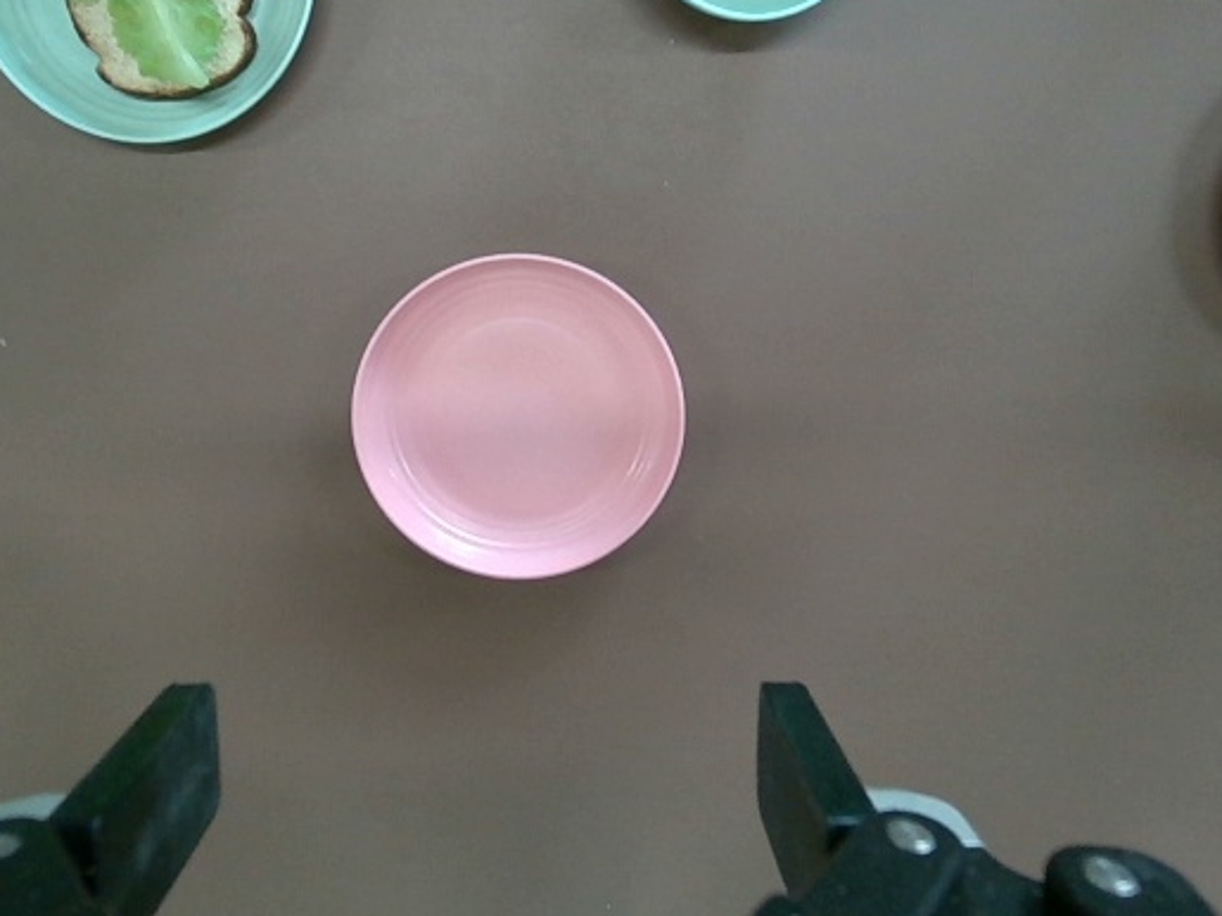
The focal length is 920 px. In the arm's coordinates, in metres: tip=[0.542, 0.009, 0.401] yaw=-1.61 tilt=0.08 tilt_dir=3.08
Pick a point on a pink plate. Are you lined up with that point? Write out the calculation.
Pink plate: at (520, 416)
Where the gripper would land: (533, 348)
Offset right in the picture: about -0.008 m
Offset up in the picture: about -0.042 m
Picture right, in the arm's axes = (cos(yaw), sin(yaw)) = (cos(-1.61), sin(-1.61)) = (-0.039, -0.999)
Picture up, in the arm's axes = (-sin(yaw), cos(yaw)) = (0.999, -0.039)
Move = offset right * picture right + offset up * picture up = -0.008 * (-0.039, -0.999) + (-0.042) * (0.999, -0.039) = (-0.042, 0.010) m
Goal = tip + move = (0.542, 0.009) + (-0.042, 0.010) = (0.500, 0.019) m
Distance to move = sqrt((-0.042)^2 + 0.010^2) = 0.043 m
Lined up (within 0.02 m)? 0.043 >= 0.02, so no
